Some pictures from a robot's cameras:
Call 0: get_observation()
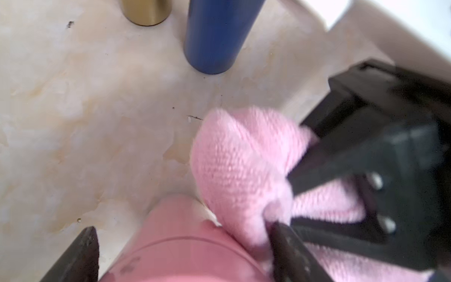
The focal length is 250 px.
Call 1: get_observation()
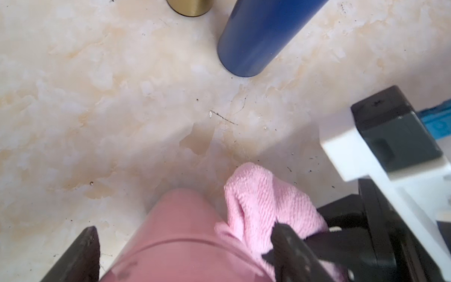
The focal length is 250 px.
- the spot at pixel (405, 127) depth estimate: 14.2 cm
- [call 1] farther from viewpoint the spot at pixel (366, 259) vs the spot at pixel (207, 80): the spot at pixel (207, 80)
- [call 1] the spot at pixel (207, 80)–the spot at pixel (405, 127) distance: 19.6 cm
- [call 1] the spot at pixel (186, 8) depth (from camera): 28.1 cm
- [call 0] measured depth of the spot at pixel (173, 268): 6.6 cm
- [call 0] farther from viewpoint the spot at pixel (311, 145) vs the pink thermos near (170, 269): the spot at pixel (311, 145)
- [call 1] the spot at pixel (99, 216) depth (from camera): 24.3 cm
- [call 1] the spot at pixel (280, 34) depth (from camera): 21.8 cm
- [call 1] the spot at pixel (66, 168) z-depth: 23.9 cm
